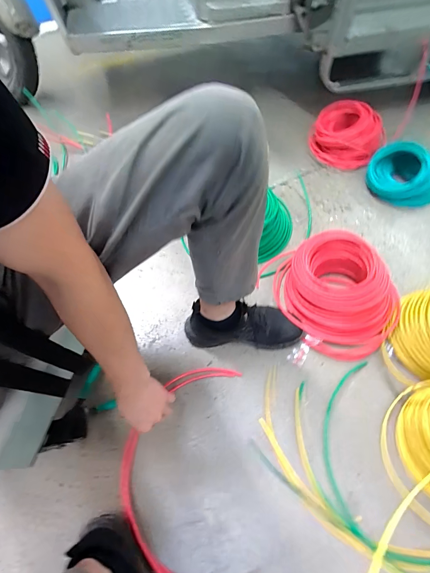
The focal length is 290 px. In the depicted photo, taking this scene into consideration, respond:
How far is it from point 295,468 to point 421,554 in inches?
9.68

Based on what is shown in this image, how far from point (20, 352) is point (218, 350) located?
0.41 metres

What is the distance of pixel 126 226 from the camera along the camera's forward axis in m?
0.35

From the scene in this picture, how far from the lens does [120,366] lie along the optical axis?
16.33 inches

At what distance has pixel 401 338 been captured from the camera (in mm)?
655

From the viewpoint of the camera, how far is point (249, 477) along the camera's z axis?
563mm

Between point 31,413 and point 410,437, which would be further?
point 410,437

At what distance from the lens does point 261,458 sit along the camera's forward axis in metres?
0.58

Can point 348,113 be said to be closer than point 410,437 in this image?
No

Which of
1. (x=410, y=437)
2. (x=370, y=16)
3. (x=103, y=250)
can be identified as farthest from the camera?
(x=370, y=16)

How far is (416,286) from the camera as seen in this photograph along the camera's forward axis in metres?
0.79

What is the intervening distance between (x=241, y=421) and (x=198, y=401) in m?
0.10

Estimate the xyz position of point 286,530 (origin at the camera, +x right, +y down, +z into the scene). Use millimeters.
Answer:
(132, 450, 516)

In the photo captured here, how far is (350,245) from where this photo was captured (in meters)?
0.71

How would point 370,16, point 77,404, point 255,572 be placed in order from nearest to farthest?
point 255,572 < point 77,404 < point 370,16

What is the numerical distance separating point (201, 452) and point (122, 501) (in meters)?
0.17

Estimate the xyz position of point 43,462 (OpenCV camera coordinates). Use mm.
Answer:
(-340, 353, 590)

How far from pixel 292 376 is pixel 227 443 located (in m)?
0.20

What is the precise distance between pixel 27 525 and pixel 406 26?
1.65 meters

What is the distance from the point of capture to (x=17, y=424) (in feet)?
1.61

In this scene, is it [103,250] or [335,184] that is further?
[335,184]

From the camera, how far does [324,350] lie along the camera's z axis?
68.2 cm

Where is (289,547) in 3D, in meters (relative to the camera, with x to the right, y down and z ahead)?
(0.135, 0.472, 0.505)
